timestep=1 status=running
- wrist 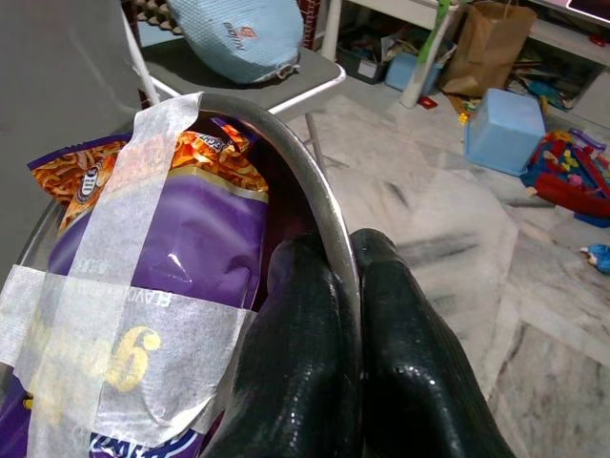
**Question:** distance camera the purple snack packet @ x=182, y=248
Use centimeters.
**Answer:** 10.5 cm

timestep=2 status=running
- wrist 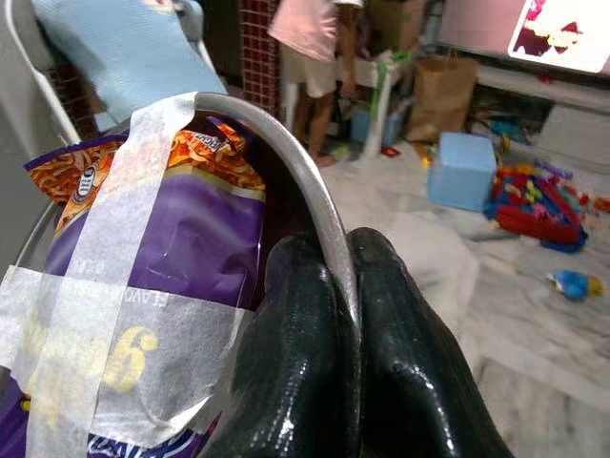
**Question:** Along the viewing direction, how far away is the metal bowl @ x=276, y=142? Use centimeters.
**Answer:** 10.6 cm

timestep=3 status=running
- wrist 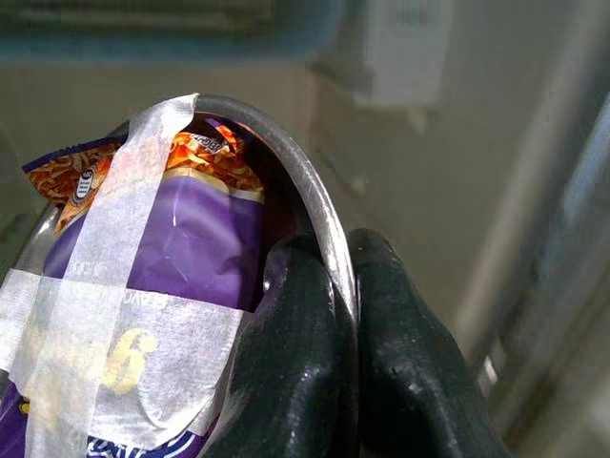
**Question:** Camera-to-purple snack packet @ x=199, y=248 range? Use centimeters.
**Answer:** 11.0 cm

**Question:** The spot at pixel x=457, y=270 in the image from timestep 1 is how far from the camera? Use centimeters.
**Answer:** 109.0 cm

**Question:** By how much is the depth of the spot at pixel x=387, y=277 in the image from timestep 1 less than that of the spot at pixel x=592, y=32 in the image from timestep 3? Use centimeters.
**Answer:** 5.3 cm

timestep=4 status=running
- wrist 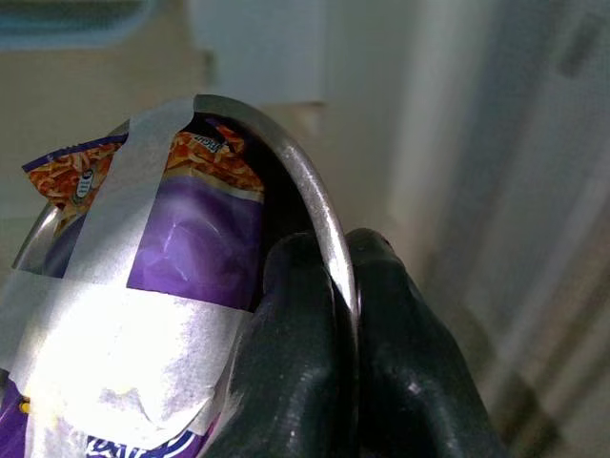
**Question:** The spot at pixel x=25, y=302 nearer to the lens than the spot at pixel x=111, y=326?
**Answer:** No

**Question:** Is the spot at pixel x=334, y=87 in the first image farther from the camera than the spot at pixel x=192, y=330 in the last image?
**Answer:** Yes

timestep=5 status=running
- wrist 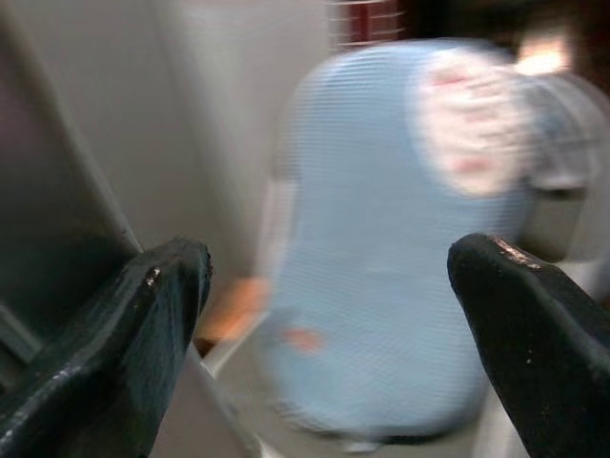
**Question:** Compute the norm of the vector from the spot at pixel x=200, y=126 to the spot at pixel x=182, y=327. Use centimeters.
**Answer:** 79.8 cm

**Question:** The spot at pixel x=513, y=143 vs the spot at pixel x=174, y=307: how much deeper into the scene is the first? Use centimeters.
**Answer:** 30.2 cm

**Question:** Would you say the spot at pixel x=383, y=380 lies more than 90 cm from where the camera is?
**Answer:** No

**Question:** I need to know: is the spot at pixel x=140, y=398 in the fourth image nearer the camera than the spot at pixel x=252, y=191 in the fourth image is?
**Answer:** Yes

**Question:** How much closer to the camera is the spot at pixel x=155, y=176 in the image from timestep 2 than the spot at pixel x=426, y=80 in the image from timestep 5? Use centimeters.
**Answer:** 29.9 cm

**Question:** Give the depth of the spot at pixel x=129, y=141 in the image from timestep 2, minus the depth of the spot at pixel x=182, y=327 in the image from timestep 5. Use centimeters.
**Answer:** 4.6 cm

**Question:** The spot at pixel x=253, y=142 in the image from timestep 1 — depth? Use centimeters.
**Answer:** 12.2 cm

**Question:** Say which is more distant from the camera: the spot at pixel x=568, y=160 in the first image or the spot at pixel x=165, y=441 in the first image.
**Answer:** The spot at pixel x=568, y=160 in the first image

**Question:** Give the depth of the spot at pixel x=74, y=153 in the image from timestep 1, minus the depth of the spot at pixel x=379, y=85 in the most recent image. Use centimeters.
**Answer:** -29.0 cm

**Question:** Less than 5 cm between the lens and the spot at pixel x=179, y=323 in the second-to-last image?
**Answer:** No

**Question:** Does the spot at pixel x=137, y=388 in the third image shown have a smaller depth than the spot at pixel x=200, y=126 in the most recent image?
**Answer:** Yes

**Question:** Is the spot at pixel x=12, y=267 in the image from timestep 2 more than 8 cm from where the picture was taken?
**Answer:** Yes

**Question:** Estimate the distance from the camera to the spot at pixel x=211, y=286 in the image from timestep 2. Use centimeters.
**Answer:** 10.6 cm

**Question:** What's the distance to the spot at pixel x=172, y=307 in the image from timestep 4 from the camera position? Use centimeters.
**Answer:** 10.4 cm

